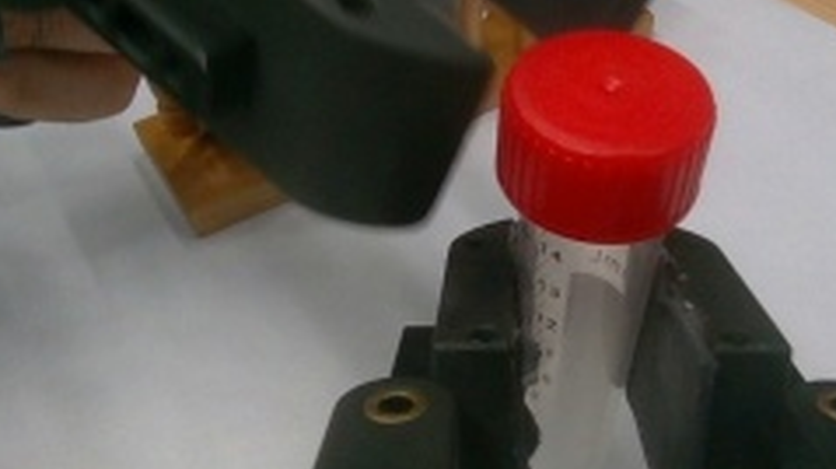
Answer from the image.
(1) I'm wondering whether the red cap is less wide than 3 centimeters. Write 1 for yes and 0 for no.
Solution: 1
(2) i need the depth for the red cap
I need it in cm.
Solution: roughly 6.0 centimeters
